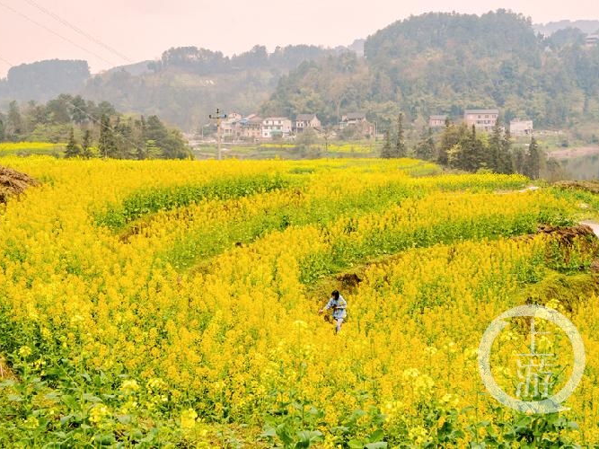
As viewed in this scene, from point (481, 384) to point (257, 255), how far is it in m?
7.05

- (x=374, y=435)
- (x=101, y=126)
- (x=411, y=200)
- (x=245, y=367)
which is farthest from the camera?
(x=101, y=126)

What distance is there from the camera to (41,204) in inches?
577

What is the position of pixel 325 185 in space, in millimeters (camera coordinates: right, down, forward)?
(896, -1342, 20378)

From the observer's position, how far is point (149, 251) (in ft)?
41.4

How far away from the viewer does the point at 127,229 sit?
618 inches

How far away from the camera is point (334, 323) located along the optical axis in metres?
11.5

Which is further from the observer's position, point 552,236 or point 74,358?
point 552,236

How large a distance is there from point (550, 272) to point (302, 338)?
988 cm

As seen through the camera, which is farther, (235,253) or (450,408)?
(235,253)

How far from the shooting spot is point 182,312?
9542mm

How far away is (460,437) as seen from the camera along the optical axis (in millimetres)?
5234

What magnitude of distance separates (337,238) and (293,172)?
39.5 ft

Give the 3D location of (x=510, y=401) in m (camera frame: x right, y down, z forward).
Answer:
(1.87, 1.57, 5.21)

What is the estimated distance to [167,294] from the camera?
999 cm

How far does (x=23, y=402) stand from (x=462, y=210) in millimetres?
13399

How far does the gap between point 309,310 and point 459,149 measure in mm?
38836

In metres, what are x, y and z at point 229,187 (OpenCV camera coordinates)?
(-2.27, -1.21, 19.29)

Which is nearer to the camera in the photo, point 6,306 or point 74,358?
point 74,358

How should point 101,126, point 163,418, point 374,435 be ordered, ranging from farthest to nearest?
1. point 101,126
2. point 163,418
3. point 374,435

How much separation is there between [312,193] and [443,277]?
7.22 m

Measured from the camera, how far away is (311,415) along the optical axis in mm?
5050

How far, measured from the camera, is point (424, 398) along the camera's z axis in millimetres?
5150
